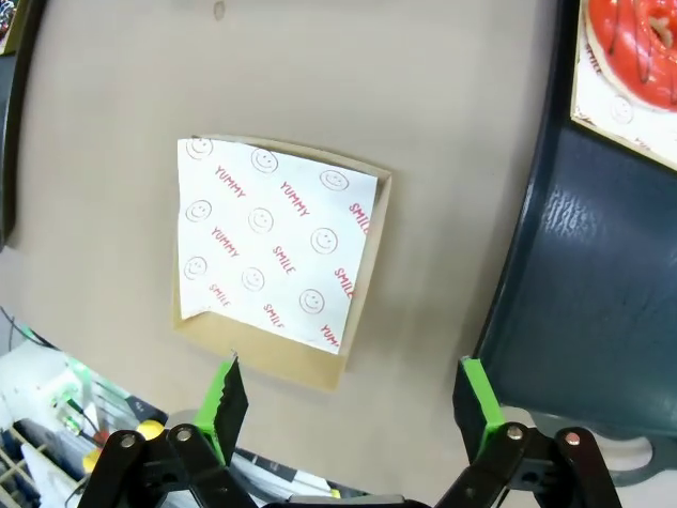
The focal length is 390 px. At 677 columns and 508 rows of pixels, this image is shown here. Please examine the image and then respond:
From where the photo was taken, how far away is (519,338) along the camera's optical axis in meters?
0.224

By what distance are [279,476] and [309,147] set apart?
0.457 meters

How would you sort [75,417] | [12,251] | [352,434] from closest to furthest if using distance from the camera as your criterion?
[352,434], [12,251], [75,417]

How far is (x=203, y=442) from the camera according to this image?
84mm

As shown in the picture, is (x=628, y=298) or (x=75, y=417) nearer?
(x=628, y=298)

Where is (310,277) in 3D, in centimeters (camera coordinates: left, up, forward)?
(1.8, -1.5, 25.3)

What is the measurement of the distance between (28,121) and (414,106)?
1.288 feet

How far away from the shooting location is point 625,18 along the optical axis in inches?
5.26

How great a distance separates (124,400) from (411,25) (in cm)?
64.0

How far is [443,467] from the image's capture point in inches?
10.35

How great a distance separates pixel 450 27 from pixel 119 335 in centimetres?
36.5

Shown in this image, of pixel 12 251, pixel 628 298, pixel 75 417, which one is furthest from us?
pixel 75 417

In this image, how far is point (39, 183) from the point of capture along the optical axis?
314 millimetres

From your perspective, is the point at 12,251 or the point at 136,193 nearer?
the point at 136,193

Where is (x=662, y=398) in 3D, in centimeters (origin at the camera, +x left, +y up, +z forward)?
(-24.2, -10.7, 20.2)

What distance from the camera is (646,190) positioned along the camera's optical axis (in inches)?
7.21

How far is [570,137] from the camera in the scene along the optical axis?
0.626 feet

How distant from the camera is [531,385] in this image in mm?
228

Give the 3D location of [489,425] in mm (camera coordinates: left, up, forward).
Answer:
(-40, -46, 92)

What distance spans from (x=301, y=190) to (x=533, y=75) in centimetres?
15.8

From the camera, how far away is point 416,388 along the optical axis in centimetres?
25.4

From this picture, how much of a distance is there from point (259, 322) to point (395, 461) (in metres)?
0.151

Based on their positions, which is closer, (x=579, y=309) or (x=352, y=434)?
(x=579, y=309)
